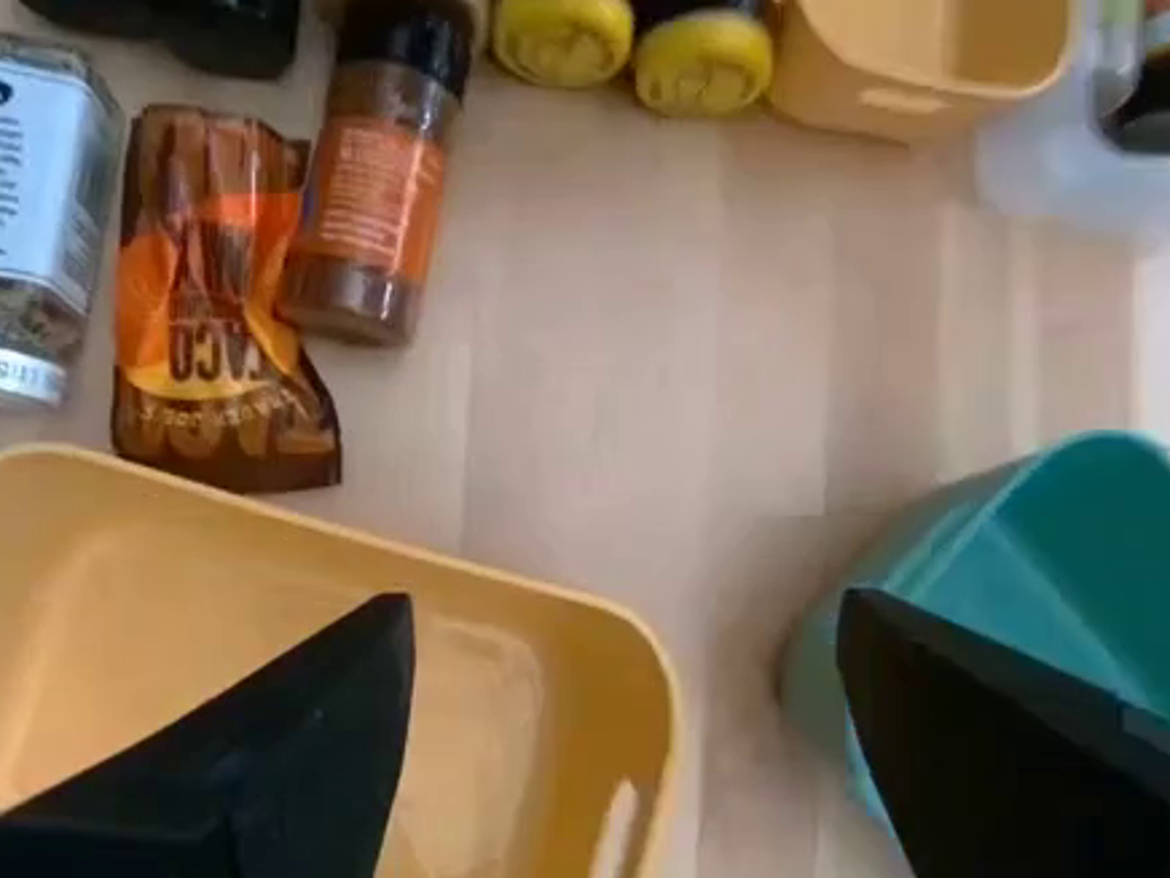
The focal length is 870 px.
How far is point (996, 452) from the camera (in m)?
0.36
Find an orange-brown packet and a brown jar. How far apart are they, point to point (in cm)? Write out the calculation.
Orange-brown packet: pixel (218, 412), depth ≈ 28.3 cm
Brown jar: pixel (403, 49), depth ≈ 27.9 cm
Gap in the image plane ≈ 13.1 cm
Depth gap = 28.3 - 27.9 = 0.4 cm
Total distance = sqrt(gap in the image plane^2 + depth gap^2) = sqrt(13.1^2 + 0.4^2) = 13.1 cm
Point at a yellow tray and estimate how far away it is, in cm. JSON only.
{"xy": [95, 586], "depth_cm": 28.5}
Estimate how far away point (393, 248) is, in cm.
27.5
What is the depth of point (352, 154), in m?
0.28
